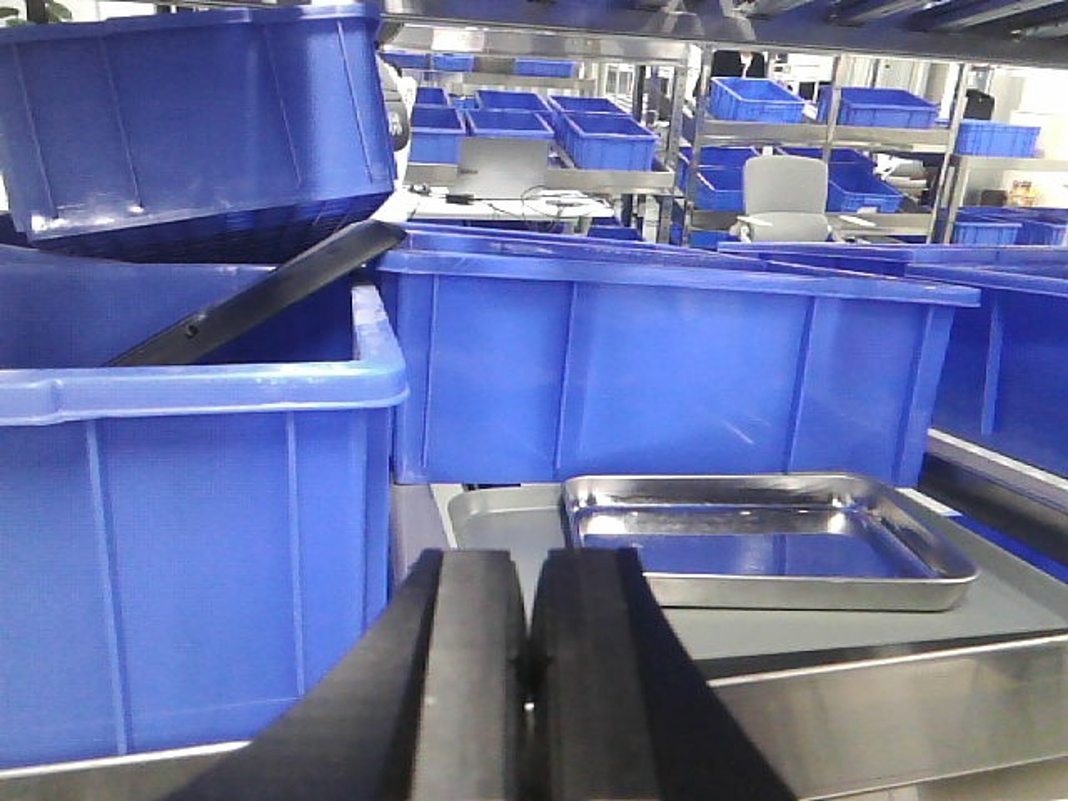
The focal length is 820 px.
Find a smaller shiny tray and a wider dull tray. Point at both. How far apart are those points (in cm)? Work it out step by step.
Smaller shiny tray: pixel (768, 543), depth ≈ 55.5 cm
Wider dull tray: pixel (501, 521), depth ≈ 57.1 cm
Offset across the image ≈ 18.0 cm
Depth offset = 57.1 - 55.5 = 1.6 cm
Distance = √(offset across the image² + depth offset²) = √(18.0² + 1.6²) = 18.1 cm
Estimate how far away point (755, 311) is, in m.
0.62
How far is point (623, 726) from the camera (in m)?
0.08
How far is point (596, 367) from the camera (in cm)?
60.7
